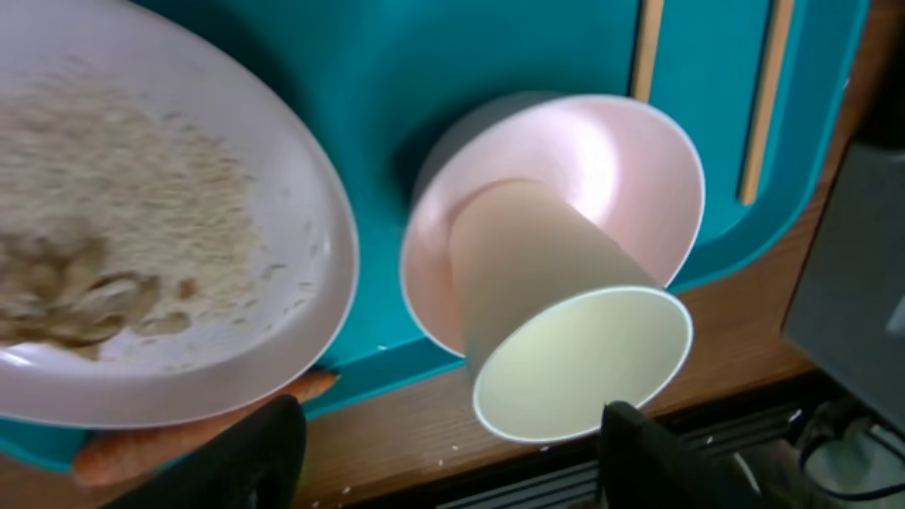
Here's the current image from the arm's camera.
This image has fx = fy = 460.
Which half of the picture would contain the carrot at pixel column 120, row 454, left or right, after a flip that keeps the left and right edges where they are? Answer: Left.
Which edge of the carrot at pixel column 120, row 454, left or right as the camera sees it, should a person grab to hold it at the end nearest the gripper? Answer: Right.
